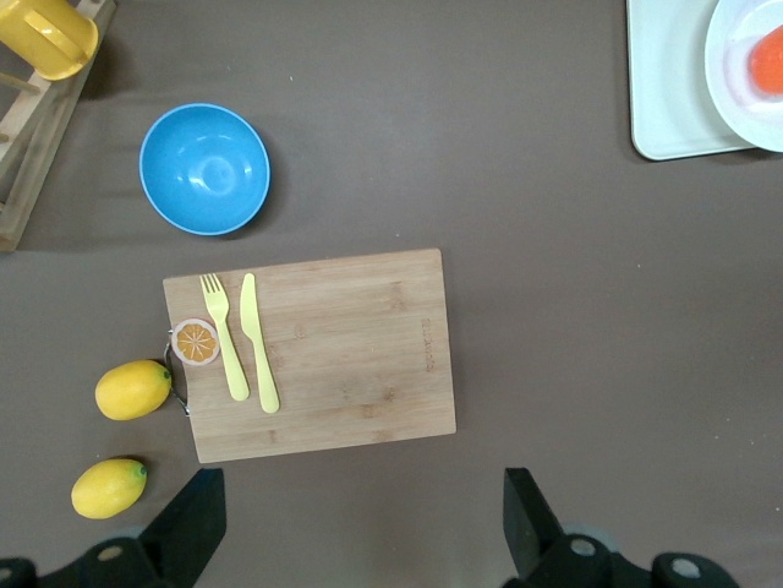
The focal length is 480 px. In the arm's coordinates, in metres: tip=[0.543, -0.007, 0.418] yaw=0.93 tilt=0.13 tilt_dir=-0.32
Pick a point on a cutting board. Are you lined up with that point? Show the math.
Cutting board: pixel (355, 325)
Spot straight below the gripper: (372, 279)
Offset right in the image ≈ -0.022 m
Offset up in the image ≈ -0.055 m
Image right, in the arm's axes = (cos(yaw), sin(yaw)) = (cos(0.93), sin(0.93)) = (0.598, 0.802)
Image up, in the arm's axes = (-sin(yaw), cos(yaw)) = (-0.802, 0.598)
Move = offset right × image right + offset up × image up = -0.022 × (0.598, 0.802) + (-0.055) × (-0.802, 0.598) = (0.031, -0.051) m
New position = tip + move = (0.543, -0.007) + (0.031, -0.051) = (0.574, -0.058) m
Length of the move = √(0.031² + (-0.051)²) = 0.060 m
Lined up (within 0.02 m)? 0.060 ≥ 0.02, so no
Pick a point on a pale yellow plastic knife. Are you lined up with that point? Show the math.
Pale yellow plastic knife: pixel (248, 305)
Spot straight below the gripper: (372, 279)
Offset right in the image ≈ -0.147 m
Offset up in the image ≈ -0.026 m
Image right, in the arm's axes = (cos(yaw), sin(yaw)) = (cos(0.93), sin(0.93)) = (0.598, 0.802)
Image up, in the arm's axes = (-sin(yaw), cos(yaw)) = (-0.802, 0.598)
Move = offset right × image right + offset up × image up = -0.147 × (0.598, 0.802) + (-0.026) × (-0.802, 0.598) = (-0.067, -0.133) m
New position = tip + move = (0.543, -0.007) + (-0.067, -0.133) = (0.476, -0.140) m
Length of the move = √((-0.067)² + (-0.133)²) = 0.149 m
Lined up (within 0.02 m)? 0.149 ≥ 0.02, so no
